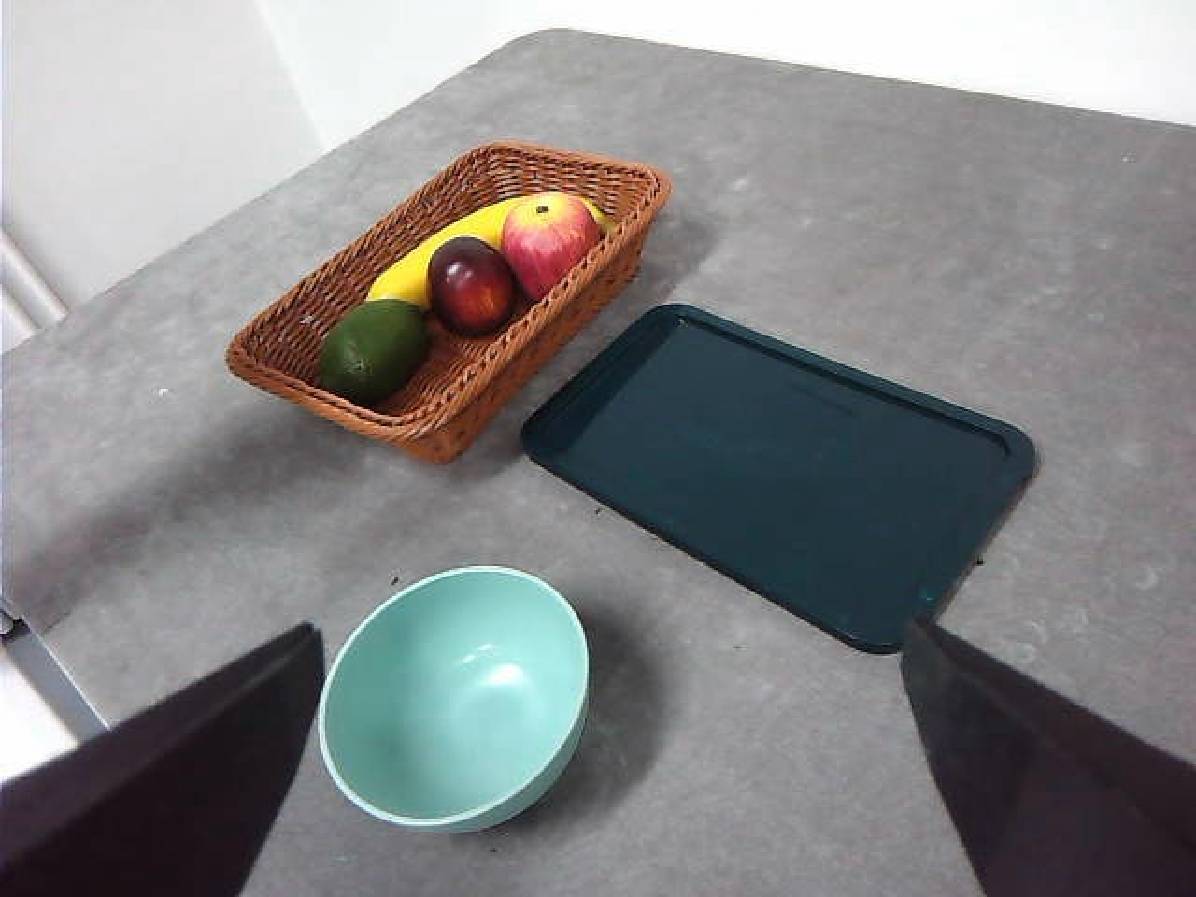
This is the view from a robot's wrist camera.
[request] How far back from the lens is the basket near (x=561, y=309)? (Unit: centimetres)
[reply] 53.5 cm
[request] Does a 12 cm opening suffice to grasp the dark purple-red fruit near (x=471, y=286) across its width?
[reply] yes
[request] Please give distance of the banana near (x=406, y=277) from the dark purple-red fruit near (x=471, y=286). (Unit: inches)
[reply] 2.5 in
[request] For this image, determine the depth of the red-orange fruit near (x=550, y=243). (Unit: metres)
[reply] 0.567 m
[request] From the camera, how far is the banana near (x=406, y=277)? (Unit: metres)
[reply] 0.605 m
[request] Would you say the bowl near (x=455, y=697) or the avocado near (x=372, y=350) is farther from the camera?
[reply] the avocado
